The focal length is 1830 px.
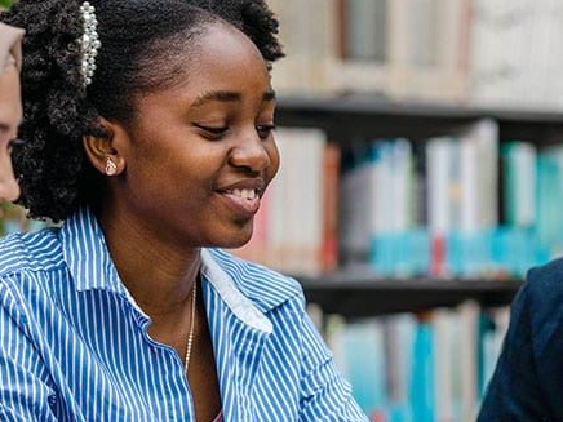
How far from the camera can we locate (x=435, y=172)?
12.6 ft

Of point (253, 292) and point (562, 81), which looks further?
point (562, 81)

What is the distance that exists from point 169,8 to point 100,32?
0.07 m

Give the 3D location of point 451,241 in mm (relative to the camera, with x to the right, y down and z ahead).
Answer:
(356, 65, 3831)

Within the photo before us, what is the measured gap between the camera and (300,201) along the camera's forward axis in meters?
3.72

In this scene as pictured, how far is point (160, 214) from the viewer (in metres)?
1.76

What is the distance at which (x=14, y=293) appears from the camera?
1668 mm

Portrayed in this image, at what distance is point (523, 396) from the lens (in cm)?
205

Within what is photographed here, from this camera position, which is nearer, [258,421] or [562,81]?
[258,421]

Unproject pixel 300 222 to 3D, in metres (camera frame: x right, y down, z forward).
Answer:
(0.04, 0.02, 3.72)

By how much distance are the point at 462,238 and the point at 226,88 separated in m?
2.13

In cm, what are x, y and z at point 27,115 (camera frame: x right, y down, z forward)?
(-26, -10, 184)

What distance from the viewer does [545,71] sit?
156 inches

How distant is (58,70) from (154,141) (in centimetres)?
14

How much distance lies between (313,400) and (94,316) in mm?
266

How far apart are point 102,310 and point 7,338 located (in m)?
0.12

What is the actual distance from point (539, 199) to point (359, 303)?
1.49ft

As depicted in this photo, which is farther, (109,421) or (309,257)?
(309,257)

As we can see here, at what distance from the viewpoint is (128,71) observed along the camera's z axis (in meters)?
1.79

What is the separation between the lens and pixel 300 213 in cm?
372

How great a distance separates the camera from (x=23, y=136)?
1.83 metres
